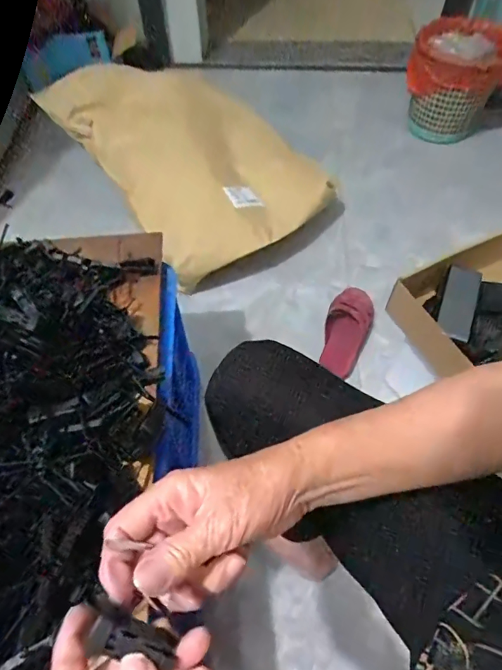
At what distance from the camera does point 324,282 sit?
3.335 ft

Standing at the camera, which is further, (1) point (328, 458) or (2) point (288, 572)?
(2) point (288, 572)

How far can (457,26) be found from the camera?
1.178m

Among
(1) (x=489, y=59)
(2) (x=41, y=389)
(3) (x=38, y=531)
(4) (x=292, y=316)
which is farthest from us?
(1) (x=489, y=59)

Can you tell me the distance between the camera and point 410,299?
62.5 cm

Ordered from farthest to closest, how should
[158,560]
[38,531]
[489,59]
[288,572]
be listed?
1. [489,59]
2. [288,572]
3. [38,531]
4. [158,560]

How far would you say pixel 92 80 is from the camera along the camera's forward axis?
1016mm

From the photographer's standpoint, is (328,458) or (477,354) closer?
(328,458)

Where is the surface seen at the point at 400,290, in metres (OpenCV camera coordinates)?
(0.212, -0.062, 0.626)

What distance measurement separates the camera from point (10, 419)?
15.61 inches

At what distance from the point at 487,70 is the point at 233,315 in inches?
33.87

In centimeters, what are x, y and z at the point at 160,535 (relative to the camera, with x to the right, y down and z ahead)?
(-5.6, 12.3, 27.1)

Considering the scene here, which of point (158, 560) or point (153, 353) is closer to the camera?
point (158, 560)

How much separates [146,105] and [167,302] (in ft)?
2.414

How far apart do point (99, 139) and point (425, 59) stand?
82.5cm

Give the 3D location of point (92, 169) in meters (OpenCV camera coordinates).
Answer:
(-0.408, -0.426, 1.139)

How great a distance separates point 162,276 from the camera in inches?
24.10

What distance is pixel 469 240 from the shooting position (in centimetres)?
192.8

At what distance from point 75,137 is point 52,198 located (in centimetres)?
17.2

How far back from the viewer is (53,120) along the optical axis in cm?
105.5

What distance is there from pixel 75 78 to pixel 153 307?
749 mm

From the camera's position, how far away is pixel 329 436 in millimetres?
294

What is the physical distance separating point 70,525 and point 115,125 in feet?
3.024
